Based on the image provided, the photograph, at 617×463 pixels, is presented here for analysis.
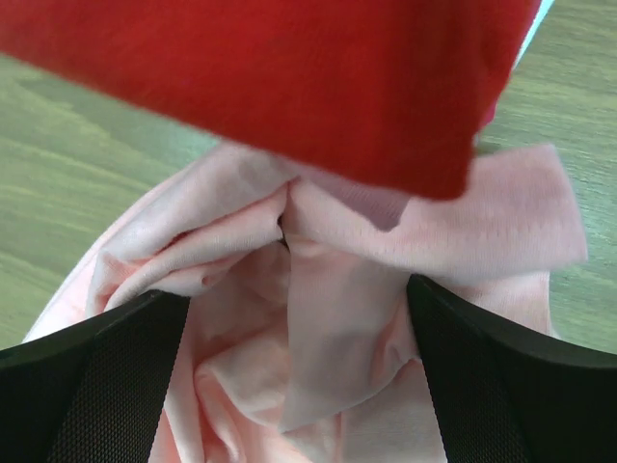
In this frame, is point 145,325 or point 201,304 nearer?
point 145,325

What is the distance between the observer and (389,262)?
14.1cm

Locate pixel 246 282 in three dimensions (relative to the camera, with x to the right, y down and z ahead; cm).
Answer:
(-2.8, 2.1, 16.3)

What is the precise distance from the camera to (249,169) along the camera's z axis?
0.13m

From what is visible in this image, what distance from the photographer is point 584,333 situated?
146mm

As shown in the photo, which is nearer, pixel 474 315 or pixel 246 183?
pixel 474 315

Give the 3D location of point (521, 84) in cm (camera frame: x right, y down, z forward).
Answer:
(7.7, -5.5, 13.8)

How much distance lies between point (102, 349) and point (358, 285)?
90 mm

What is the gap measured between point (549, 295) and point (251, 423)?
0.457ft

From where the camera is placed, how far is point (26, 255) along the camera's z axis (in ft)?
0.62

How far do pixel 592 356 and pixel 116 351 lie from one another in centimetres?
10.4

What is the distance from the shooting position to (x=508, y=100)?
13.9 centimetres

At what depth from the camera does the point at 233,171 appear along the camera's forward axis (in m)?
0.13

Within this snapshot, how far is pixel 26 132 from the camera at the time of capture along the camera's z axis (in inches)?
7.02

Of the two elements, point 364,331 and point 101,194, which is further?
point 101,194

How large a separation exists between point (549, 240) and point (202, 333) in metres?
0.14

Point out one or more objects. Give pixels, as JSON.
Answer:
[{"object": "red shirt", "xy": [289, 77]}]

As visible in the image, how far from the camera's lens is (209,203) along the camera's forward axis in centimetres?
12.6
